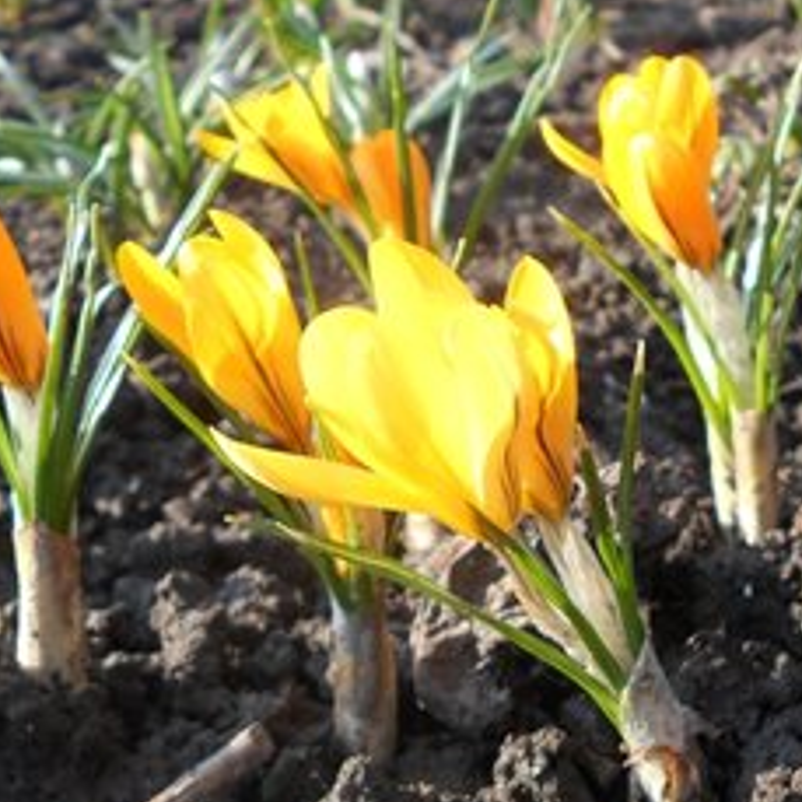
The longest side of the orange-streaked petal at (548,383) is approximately 34 millimeters.
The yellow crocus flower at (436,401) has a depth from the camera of 332 millimeters.
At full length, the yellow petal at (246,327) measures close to 34 millimeters.
